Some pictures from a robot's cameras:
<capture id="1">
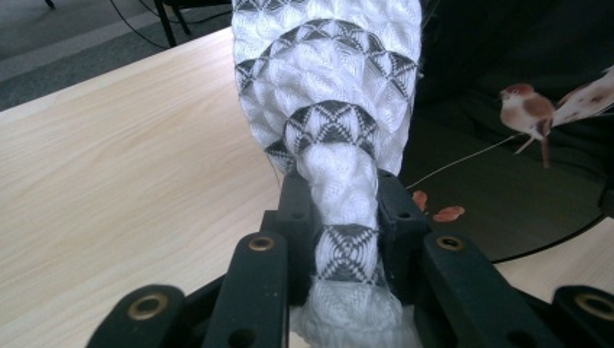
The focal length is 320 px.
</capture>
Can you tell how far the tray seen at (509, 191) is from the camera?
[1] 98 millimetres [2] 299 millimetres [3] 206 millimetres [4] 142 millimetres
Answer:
[2] 299 millimetres
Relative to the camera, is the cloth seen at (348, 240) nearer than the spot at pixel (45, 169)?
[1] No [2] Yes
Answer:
[2] Yes
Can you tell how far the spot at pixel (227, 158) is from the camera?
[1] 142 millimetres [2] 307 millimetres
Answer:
[2] 307 millimetres
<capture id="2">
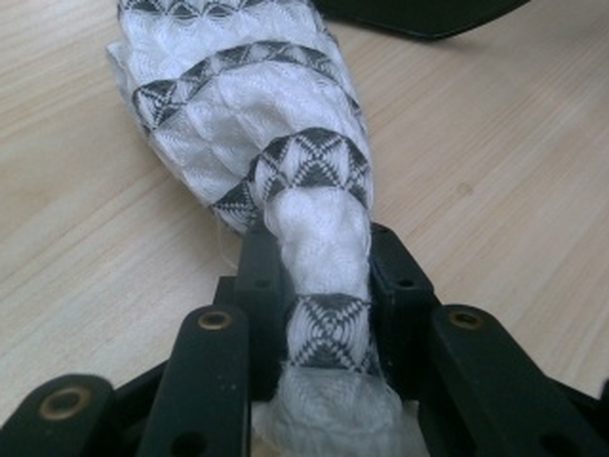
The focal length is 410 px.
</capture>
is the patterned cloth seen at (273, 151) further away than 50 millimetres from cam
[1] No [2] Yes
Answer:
[2] Yes
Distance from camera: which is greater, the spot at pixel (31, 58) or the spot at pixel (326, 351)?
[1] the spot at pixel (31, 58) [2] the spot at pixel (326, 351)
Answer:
[1] the spot at pixel (31, 58)
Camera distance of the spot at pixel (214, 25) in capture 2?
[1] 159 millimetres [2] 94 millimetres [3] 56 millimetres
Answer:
[2] 94 millimetres
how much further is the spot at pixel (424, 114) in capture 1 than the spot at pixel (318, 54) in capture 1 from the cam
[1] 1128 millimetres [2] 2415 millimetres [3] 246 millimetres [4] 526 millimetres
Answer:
[3] 246 millimetres
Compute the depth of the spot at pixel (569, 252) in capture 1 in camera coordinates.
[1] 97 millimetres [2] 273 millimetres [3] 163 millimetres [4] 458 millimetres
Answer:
[2] 273 millimetres
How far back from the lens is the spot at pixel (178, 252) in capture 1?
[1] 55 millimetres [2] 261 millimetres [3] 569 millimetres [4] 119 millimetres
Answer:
[2] 261 millimetres
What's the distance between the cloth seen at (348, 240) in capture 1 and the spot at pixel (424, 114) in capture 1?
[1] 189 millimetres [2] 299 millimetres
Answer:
[2] 299 millimetres
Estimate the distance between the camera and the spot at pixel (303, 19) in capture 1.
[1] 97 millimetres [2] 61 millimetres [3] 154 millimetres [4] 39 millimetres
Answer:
[1] 97 millimetres
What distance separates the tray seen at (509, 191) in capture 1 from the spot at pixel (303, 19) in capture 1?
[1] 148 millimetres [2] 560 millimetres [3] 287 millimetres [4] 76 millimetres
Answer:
[3] 287 millimetres
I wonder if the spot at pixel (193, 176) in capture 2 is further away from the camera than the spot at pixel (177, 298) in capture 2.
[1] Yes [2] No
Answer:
[2] No
